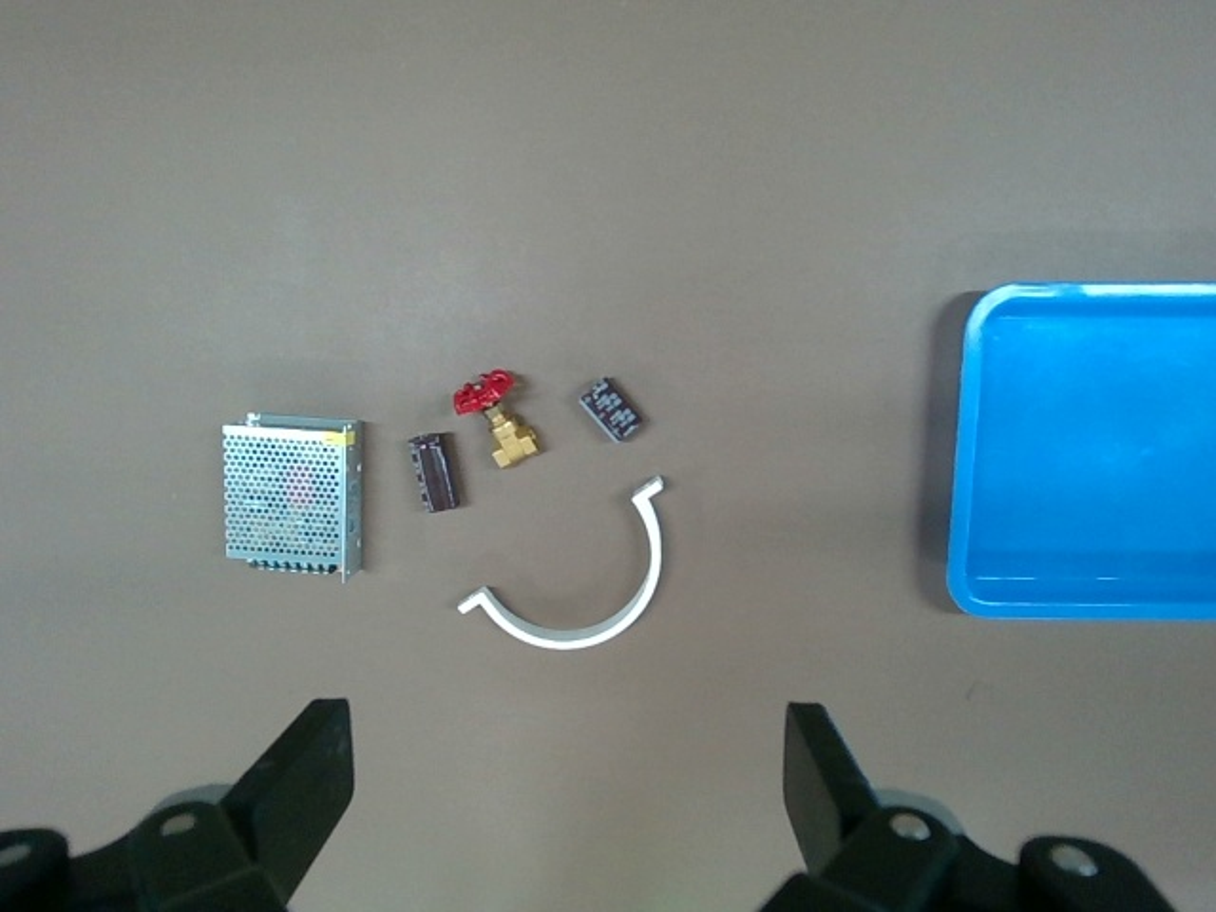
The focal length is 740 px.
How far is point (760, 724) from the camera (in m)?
0.65
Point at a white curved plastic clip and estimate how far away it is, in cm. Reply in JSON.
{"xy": [546, 637], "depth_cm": 62.3}
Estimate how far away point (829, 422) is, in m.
0.60
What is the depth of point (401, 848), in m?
0.68
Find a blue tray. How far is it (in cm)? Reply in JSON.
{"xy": [1083, 517], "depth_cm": 60.3}
